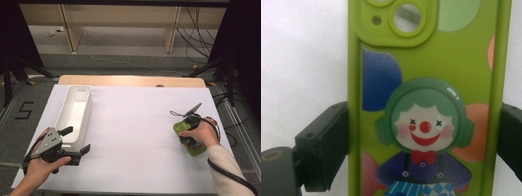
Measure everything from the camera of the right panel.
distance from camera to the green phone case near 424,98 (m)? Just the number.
0.076
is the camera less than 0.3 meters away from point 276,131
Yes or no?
Yes.
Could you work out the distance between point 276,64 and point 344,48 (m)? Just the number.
0.040
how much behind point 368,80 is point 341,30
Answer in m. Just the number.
0.021
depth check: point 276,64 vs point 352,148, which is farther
point 276,64
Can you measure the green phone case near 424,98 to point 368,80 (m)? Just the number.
0.026
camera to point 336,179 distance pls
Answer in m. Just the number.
0.096
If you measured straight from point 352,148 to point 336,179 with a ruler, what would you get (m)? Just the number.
0.026
